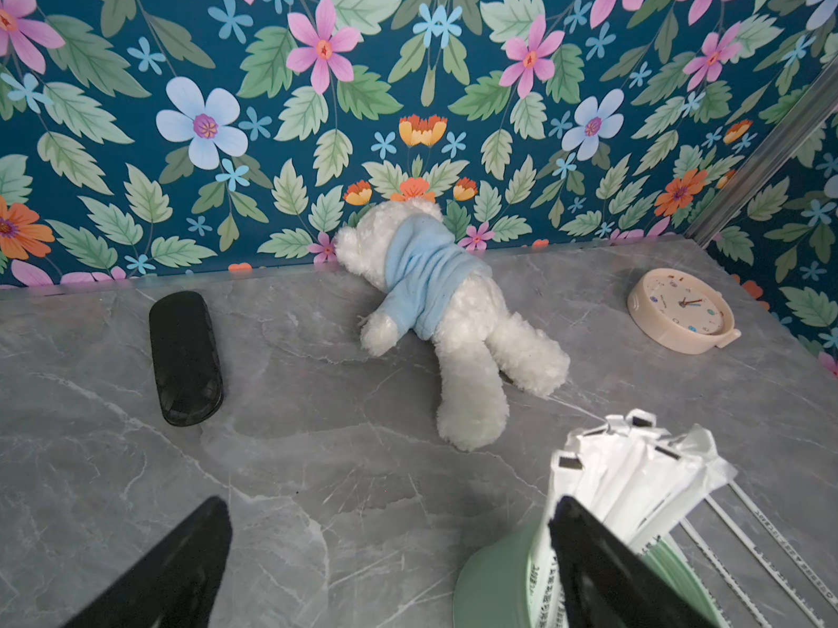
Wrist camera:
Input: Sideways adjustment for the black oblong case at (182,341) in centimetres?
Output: left: 23.3 centimetres
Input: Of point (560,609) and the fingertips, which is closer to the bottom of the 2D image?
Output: point (560,609)
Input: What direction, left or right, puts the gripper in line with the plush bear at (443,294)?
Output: right
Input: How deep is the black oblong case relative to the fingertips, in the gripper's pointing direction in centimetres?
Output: approx. 27.1 centimetres
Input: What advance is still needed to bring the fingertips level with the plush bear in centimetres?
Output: approx. 28.9 centimetres
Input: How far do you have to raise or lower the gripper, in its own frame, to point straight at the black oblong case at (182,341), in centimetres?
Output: down: 11.2 centimetres
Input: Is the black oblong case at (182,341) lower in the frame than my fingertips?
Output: no
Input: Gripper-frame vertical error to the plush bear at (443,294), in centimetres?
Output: down: 6.9 centimetres
